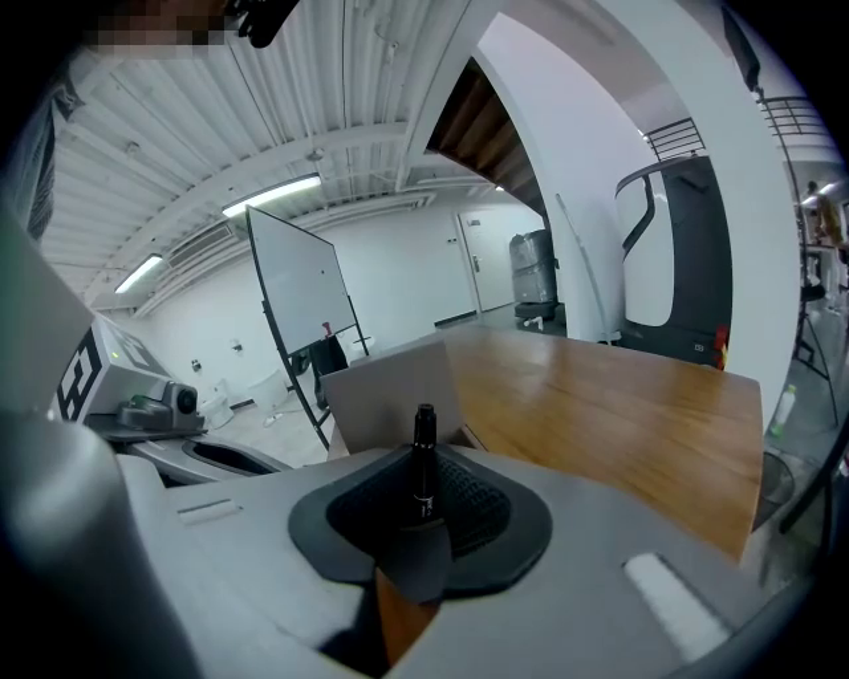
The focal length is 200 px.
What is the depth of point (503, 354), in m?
0.483
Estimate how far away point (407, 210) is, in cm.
311.9
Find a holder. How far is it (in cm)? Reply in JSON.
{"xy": [390, 386], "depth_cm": 11.9}
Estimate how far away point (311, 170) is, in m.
1.786
